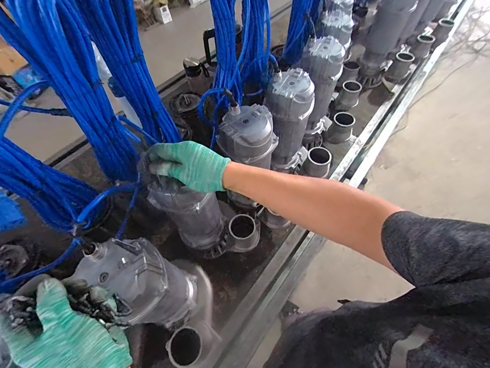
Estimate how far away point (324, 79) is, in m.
0.715
